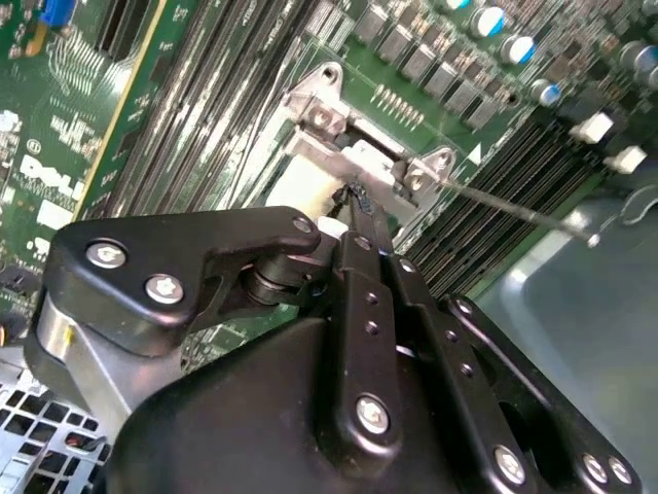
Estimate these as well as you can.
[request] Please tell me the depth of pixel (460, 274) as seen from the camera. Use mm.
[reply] 192 mm
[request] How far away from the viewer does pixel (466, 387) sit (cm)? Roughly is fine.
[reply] 8 cm
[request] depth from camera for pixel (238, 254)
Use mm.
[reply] 96 mm
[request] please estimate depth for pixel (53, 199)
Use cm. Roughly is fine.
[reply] 17 cm
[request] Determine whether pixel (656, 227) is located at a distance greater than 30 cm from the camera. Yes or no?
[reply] no
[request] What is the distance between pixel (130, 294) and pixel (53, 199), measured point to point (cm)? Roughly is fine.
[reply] 14 cm
